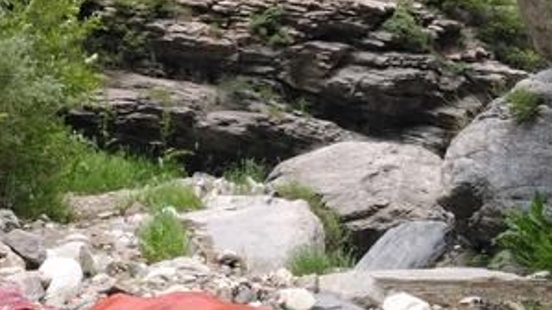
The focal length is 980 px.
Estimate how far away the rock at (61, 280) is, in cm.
595.7
